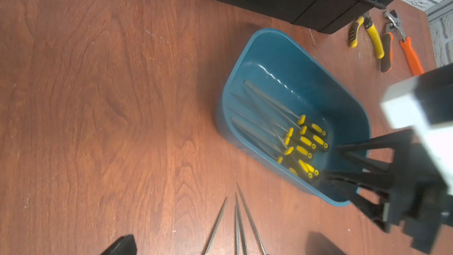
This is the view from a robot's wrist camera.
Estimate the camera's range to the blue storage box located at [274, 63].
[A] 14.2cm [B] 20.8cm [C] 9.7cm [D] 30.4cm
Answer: D
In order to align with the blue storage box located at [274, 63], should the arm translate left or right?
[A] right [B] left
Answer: A
